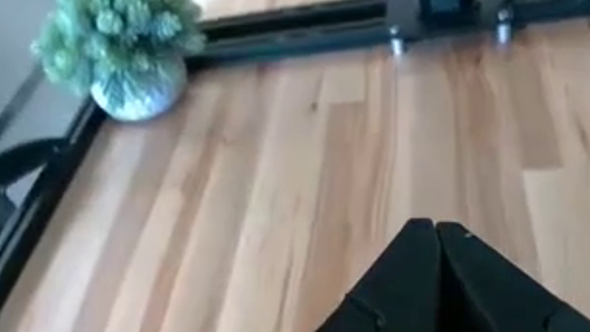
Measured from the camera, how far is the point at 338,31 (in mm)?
666

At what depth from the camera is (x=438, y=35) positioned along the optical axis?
2.069 feet

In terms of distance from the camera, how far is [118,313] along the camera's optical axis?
1.597ft

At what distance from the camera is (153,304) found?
48.5 cm

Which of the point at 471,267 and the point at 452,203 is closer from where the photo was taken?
the point at 471,267

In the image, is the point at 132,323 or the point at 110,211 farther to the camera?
the point at 110,211

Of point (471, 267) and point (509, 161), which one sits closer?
point (471, 267)

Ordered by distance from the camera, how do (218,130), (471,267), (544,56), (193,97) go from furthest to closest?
(193,97), (218,130), (544,56), (471,267)

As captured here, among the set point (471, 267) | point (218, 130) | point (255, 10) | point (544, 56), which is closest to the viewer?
point (471, 267)

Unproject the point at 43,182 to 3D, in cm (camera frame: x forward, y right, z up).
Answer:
(60.8, -22.9, -1.5)

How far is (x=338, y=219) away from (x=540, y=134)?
7.16 inches

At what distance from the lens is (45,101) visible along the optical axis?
2.64 meters

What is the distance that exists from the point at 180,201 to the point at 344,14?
284mm

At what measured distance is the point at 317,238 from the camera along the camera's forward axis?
48.4 cm

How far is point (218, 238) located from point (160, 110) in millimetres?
195

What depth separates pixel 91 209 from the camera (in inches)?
23.13

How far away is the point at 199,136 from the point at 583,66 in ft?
1.21

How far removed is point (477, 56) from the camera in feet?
1.96

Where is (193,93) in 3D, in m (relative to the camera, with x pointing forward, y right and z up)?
(0.685, -0.106, 0.078)

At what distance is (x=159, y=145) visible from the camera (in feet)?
2.07

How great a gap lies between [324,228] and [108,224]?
0.647 ft

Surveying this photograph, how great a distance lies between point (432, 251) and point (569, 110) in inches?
18.58

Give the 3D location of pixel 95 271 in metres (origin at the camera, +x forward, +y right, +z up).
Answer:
(0.527, -0.158, -0.084)
